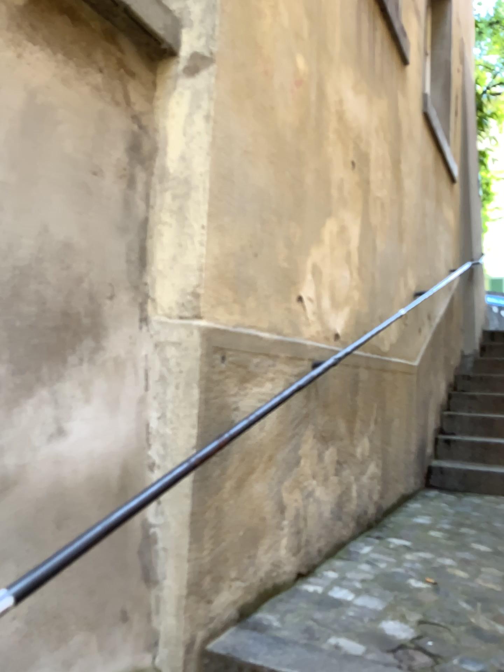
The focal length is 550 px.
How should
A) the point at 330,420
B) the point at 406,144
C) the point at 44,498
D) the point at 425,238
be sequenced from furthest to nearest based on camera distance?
the point at 425,238
the point at 406,144
the point at 330,420
the point at 44,498

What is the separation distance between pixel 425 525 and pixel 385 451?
45cm

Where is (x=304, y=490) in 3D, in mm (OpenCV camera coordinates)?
(172, 525, 1839)

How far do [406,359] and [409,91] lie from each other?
168cm

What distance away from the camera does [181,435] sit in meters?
1.29

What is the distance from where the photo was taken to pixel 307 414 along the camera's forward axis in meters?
1.88

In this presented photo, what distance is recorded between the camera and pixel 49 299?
1146 mm

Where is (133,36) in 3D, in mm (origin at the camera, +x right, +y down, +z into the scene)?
(-306, -764, 1411)

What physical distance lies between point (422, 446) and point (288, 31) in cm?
267

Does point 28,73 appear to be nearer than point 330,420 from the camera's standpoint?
Yes

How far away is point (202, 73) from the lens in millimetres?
1439

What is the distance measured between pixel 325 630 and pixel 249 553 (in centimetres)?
27

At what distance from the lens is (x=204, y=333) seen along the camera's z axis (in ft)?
4.34

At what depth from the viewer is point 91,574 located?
112 cm

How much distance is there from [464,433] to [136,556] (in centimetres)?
329

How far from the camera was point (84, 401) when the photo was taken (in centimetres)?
117

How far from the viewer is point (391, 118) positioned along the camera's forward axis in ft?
10.1

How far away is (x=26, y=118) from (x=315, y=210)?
3.67ft

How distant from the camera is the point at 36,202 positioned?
1.15 m

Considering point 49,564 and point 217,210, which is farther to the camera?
point 217,210

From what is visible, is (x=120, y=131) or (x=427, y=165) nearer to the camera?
(x=120, y=131)

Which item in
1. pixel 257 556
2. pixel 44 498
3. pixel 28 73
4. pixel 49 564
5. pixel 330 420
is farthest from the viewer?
pixel 330 420

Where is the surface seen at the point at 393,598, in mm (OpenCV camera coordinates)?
(406, 764, 1585)
